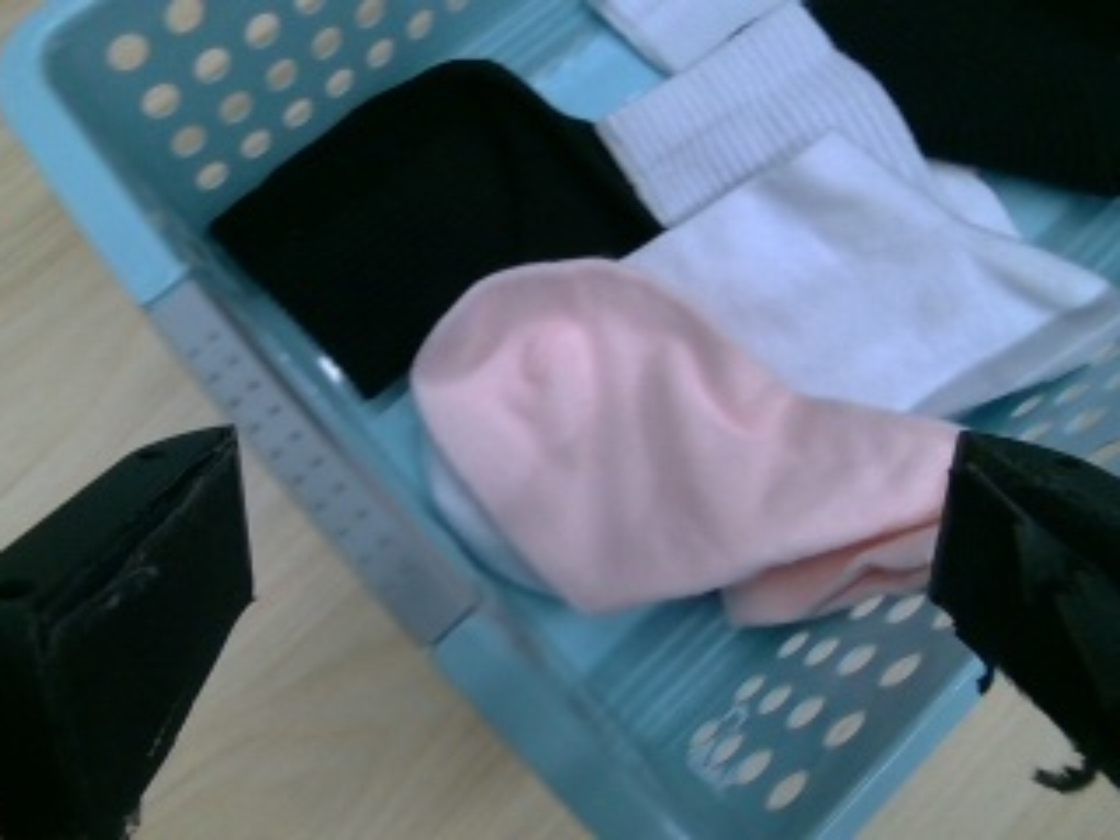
From the pale pink cotton sock located at <673, 481> to the basket located at <698, 726>: what is the 3D move in camera-relative left/right, up/down and forward/back?

0.7 centimetres right, then 6.1 centimetres down, then 0.4 centimetres forward

Is the pale pink cotton sock less broad than 10 centimetres?

yes

